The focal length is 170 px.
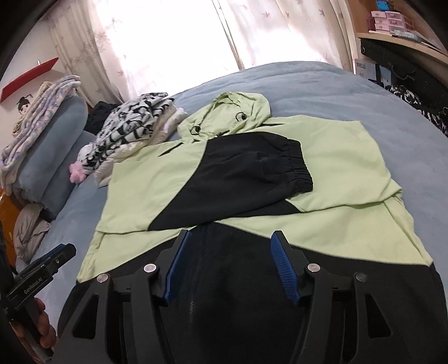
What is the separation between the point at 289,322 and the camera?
0.159m

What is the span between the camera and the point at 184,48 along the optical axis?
1106mm

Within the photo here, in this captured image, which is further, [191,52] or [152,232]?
[191,52]

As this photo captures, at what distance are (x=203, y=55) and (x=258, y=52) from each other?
0.474 m

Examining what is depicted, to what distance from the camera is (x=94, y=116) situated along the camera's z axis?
3.885ft

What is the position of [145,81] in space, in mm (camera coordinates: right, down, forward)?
(-770, -999, 1287)

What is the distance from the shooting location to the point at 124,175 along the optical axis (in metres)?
0.532

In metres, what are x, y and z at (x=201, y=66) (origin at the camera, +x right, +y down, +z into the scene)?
(-0.216, -1.041, 1.234)

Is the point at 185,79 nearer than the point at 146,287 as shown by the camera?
No

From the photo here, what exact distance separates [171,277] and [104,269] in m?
0.370

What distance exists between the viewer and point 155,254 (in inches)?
11.71

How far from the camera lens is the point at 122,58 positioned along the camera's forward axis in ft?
3.562

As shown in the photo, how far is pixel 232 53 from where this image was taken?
114.3 centimetres

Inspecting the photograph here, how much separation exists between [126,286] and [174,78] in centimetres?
166.2

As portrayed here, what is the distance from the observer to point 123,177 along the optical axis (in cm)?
52.9

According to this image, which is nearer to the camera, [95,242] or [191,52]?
[95,242]

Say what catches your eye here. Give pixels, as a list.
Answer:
- jacket (238, 280)

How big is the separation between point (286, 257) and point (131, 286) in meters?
0.081
